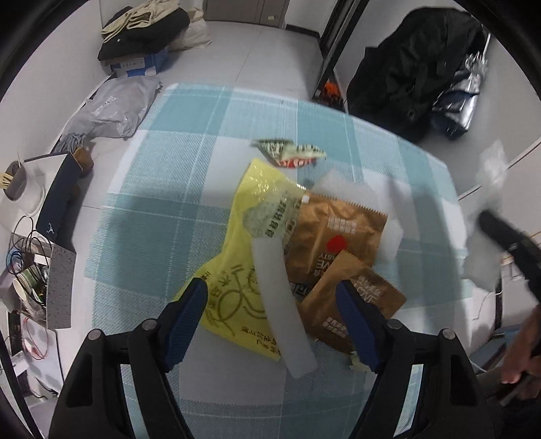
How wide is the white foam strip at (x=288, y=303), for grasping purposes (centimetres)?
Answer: 2.0 cm
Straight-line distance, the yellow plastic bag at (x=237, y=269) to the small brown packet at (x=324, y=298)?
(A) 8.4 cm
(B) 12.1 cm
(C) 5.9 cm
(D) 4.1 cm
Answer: C
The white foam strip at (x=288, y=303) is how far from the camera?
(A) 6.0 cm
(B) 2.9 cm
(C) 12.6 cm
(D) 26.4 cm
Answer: C
